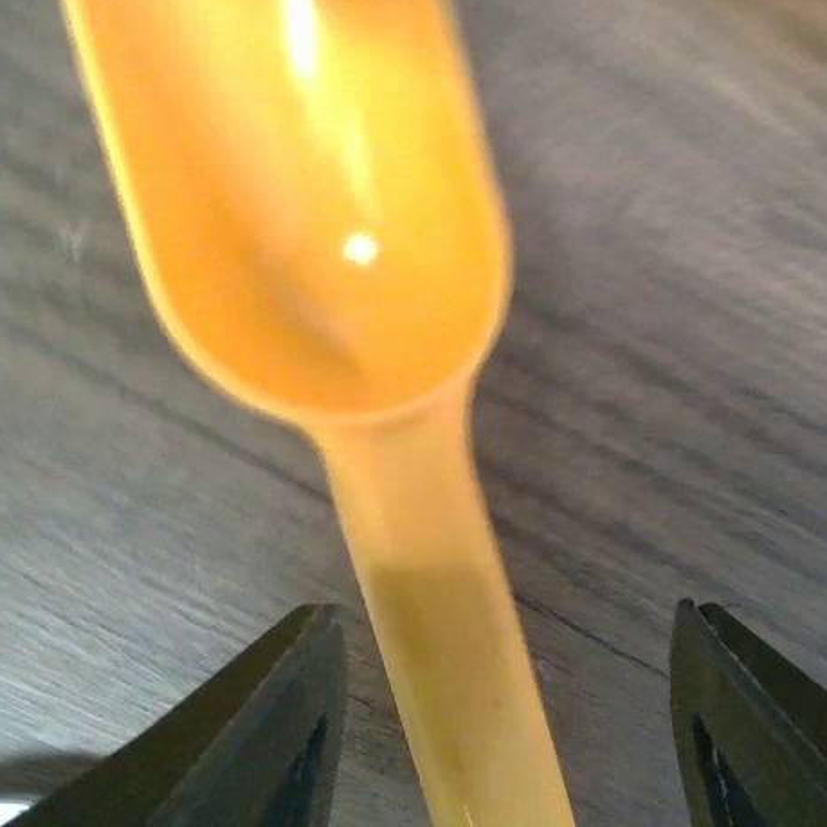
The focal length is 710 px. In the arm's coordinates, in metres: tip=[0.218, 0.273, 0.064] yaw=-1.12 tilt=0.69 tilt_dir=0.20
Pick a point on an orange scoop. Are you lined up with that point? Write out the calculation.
Orange scoop: at (285, 105)
Spot straight below the gripper: (462, 622)
Gap right in the image ≈ -0.040 m
Gap up in the image ≈ 0.105 m
Image right, in the arm's axes = (cos(yaw), sin(yaw)) = (cos(-1.12), sin(-1.12)) = (0.436, -0.900)
Image up, in the arm's axes = (-sin(yaw), cos(yaw)) = (0.900, 0.436)
Move = gap right × image right + gap up × image up = -0.040 × (0.436, -0.900) + 0.105 × (0.900, 0.436) = (0.077, 0.082) m
New position = tip + move = (0.218, 0.273) + (0.077, 0.082) = (0.295, 0.355) m
Distance to move = √(0.077² + 0.082²) = 0.112 m
Lined up (within 0.02 m)? 0.112 ≥ 0.02, so no
